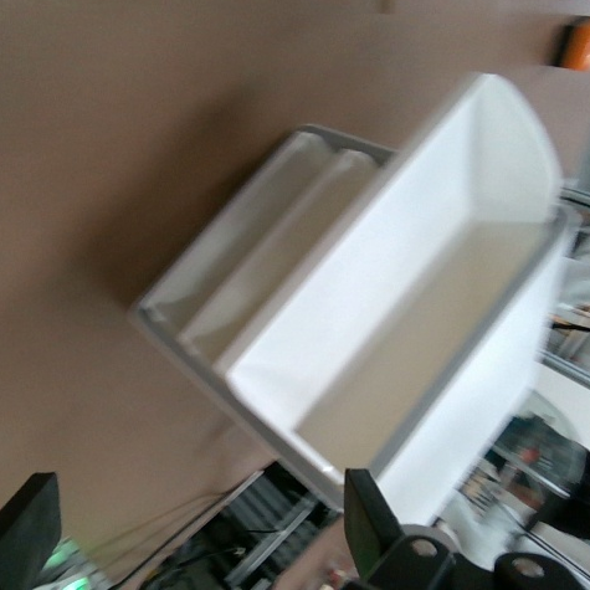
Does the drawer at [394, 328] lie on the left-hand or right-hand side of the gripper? right
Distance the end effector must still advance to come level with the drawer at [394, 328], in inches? The drawer at [394, 328]: 10.2 inches.
